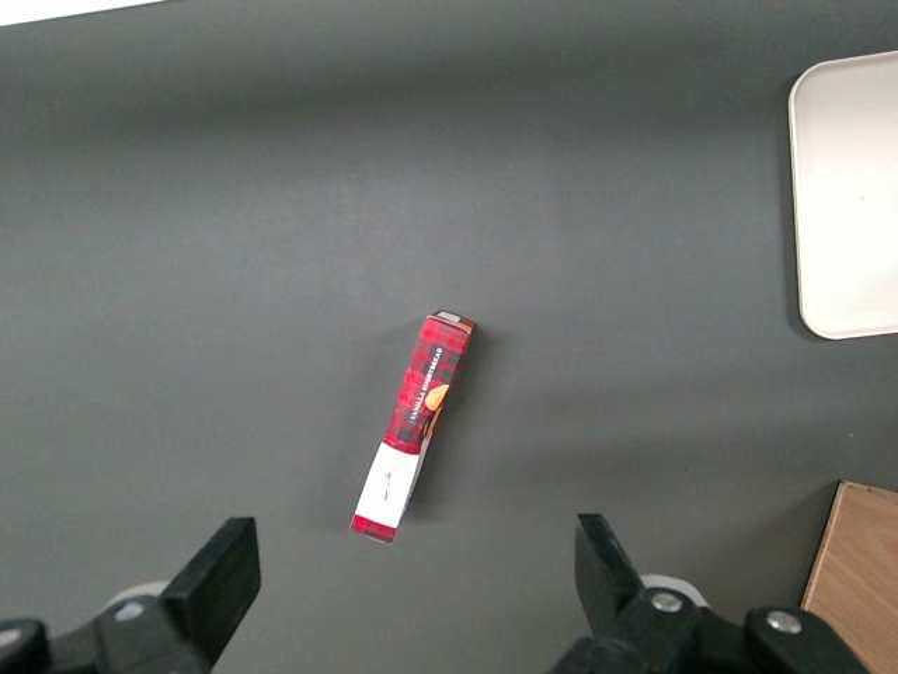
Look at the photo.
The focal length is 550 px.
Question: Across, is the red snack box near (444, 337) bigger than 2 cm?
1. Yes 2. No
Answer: 1.

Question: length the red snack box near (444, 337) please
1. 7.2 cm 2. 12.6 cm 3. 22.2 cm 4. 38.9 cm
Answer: 3.

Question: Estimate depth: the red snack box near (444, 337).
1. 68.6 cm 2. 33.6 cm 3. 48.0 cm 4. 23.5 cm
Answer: 3.

